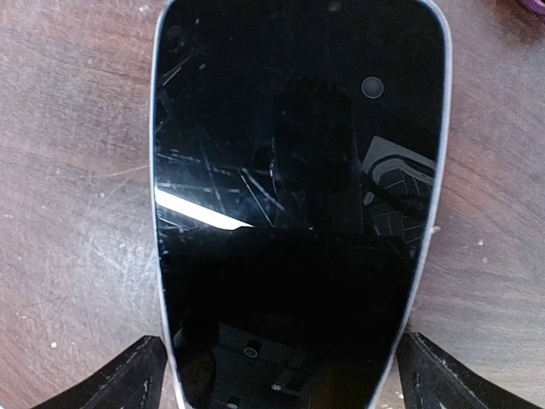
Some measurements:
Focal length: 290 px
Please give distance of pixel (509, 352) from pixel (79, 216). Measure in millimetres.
197 mm.
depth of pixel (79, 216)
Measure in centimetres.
9.4 cm.
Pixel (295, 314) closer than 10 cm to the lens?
Yes.
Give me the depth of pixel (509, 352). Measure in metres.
0.092 m.
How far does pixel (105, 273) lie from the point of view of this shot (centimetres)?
9.7 cm.
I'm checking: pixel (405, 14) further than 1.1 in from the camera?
Yes.
